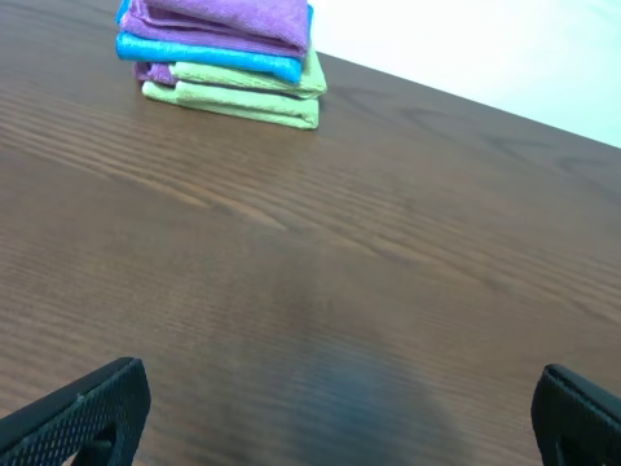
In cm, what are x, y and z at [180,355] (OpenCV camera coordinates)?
(-7.2, 6.8, 23.9)

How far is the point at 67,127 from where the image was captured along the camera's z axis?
35.7cm

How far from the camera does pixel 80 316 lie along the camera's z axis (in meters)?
0.244

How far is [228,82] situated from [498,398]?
1.106ft

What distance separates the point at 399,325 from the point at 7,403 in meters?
0.217

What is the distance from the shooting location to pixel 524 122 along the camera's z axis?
0.561 metres

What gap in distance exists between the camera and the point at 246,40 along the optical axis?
14.65 inches

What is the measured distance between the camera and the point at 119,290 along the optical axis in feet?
0.855

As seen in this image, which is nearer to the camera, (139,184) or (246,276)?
(246,276)

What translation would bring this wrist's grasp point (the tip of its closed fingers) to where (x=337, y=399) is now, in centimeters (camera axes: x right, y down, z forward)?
(1.0, 6.0, 14.1)

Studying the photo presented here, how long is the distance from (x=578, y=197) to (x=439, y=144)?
0.550 feet

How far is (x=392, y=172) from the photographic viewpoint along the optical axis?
1.332ft

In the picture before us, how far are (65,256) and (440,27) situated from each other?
519 millimetres

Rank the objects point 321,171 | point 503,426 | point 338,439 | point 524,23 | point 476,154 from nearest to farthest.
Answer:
point 338,439 < point 503,426 < point 321,171 < point 476,154 < point 524,23

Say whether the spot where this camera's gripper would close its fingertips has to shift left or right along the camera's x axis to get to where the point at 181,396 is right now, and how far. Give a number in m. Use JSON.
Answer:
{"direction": "left", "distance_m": 0.072}

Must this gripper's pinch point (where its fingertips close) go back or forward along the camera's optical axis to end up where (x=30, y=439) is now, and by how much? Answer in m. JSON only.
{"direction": "back", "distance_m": 0.031}

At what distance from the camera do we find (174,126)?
0.388 metres

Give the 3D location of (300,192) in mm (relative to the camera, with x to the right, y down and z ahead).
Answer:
(-8, -34, 357)

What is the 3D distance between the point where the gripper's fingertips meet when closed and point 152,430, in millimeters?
154

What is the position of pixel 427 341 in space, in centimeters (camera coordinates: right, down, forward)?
(7.8, 7.2, 27.5)

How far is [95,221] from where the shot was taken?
0.294m

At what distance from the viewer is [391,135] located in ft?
1.502

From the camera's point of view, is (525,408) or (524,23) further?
(524,23)

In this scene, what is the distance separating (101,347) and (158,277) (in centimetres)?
5.4

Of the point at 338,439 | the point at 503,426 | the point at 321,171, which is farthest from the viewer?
the point at 321,171

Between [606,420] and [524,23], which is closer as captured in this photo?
[606,420]

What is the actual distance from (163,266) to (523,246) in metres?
0.300
